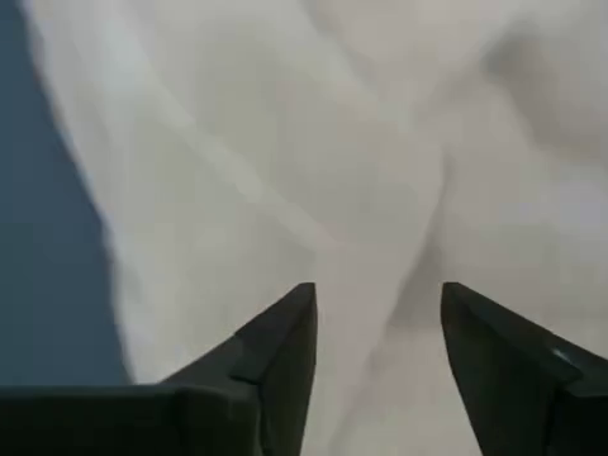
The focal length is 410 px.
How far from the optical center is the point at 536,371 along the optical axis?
6.0cm

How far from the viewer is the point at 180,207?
0.677 feet

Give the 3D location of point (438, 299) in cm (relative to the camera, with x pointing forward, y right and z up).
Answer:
(18.8, 6.4, -3.4)

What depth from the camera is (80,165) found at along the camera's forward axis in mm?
214

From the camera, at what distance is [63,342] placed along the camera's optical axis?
0.22 m

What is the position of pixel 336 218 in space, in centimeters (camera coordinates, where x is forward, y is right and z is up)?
(19.3, 1.6, 0.4)

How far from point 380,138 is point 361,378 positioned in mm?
114

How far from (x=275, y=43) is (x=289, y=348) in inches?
6.34

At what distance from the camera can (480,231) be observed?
182 millimetres

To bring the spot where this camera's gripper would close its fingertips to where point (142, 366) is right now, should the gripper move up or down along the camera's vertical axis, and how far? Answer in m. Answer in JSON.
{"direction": "down", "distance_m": 0.051}

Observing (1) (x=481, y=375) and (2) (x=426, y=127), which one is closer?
(1) (x=481, y=375)

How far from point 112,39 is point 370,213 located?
0.15m

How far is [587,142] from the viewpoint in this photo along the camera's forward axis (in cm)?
17.2

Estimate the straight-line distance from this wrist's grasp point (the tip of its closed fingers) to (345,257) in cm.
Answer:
8.6

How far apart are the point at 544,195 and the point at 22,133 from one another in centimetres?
25.6

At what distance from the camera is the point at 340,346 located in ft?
0.65

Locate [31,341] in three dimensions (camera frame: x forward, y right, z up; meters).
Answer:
(0.223, -0.140, -0.059)

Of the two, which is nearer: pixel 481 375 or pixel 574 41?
pixel 481 375

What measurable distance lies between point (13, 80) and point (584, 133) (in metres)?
0.28

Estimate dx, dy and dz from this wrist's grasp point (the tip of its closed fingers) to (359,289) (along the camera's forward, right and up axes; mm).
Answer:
(84, 6, -9)

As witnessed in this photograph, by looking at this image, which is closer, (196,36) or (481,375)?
(481,375)

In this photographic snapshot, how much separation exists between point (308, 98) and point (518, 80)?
95 mm

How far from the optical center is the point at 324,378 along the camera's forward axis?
19.8cm

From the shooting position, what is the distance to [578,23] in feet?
0.56

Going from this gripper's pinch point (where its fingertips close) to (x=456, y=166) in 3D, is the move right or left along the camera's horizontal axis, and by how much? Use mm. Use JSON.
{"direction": "right", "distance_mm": 50}
